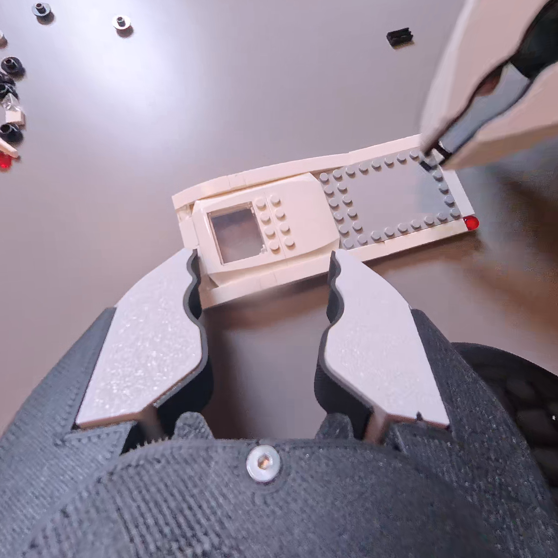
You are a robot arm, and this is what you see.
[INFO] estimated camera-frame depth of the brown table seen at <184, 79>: 17.0cm
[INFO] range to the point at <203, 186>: 14.8cm
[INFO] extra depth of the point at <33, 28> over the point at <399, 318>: 7.4cm
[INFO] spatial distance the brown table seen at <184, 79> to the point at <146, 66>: 2.5cm
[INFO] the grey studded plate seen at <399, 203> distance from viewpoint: 16.5cm
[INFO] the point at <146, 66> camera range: 16.8cm
